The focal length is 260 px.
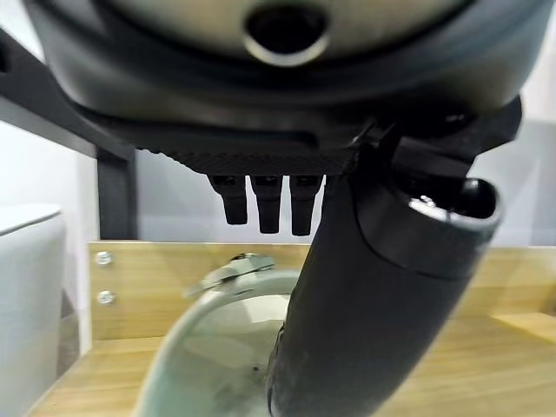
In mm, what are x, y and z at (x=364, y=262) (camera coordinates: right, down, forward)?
(17, 10, 59)

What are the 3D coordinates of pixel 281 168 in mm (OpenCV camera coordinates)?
(-3, -14, 75)

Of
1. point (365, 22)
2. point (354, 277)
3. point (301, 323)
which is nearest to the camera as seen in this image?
point (365, 22)

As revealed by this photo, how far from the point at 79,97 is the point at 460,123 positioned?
0.252 feet

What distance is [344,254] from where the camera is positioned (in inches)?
2.49

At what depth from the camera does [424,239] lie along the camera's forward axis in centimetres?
5.1

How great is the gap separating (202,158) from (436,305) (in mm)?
68

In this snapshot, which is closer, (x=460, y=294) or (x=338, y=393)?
(x=460, y=294)

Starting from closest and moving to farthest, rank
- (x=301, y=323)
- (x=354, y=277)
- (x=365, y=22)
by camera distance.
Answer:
(x=365, y=22), (x=354, y=277), (x=301, y=323)

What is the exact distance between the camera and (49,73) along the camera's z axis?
13.1cm

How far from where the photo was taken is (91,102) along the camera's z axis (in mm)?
54

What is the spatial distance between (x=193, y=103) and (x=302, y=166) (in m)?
0.03

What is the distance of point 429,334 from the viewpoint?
6.6 cm

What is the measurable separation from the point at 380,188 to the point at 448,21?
1.14 inches

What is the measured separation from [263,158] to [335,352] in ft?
0.19

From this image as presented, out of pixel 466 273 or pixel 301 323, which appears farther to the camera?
pixel 301 323

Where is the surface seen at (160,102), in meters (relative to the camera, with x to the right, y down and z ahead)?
(-0.026, -0.023, 0.052)

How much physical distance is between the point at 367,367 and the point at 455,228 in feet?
0.16

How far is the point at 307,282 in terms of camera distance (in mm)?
79

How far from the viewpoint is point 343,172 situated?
0.213 feet

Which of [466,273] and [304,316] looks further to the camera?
[304,316]

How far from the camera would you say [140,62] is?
0.153 ft

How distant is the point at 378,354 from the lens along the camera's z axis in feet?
0.23
